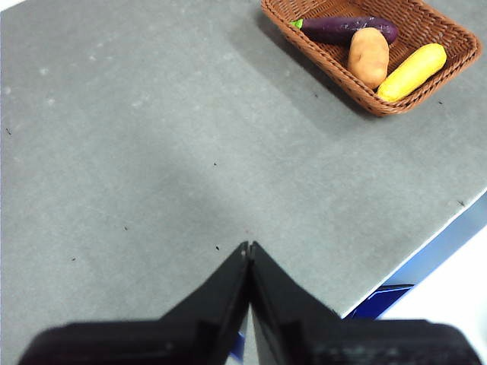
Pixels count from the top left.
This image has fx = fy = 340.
The real-world width of the yellow corn at 428,58 is close to 3.8 centimeters.
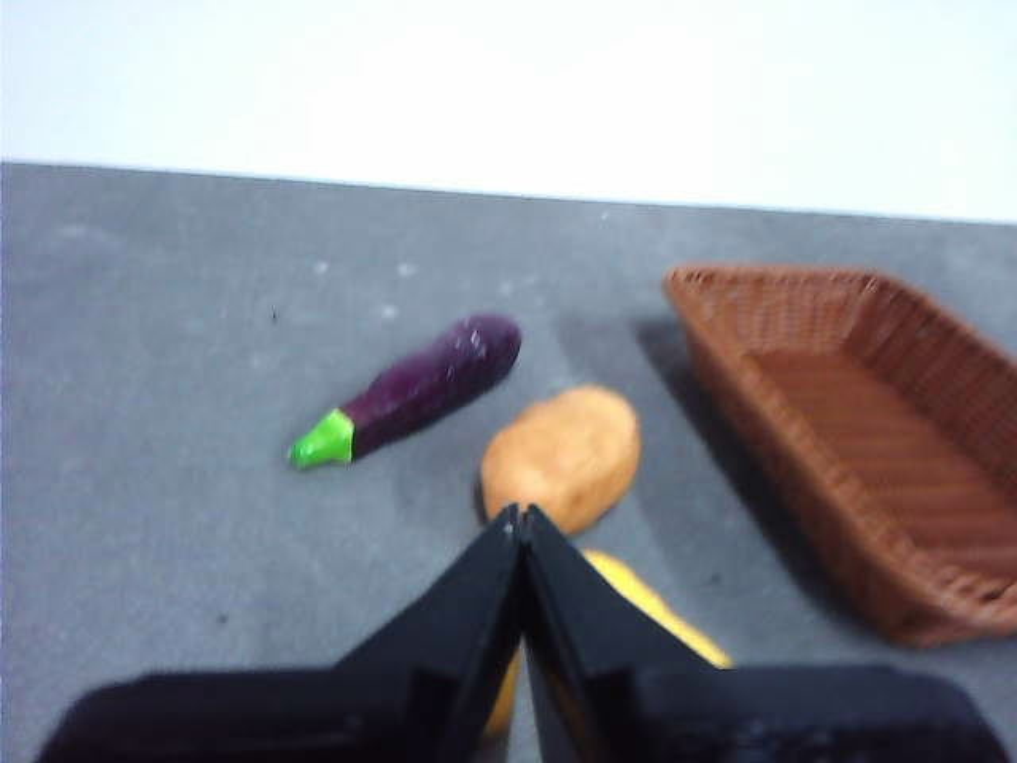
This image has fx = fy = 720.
The real-world width of the eggplant at 436,380 is close to 3.7 centimeters.
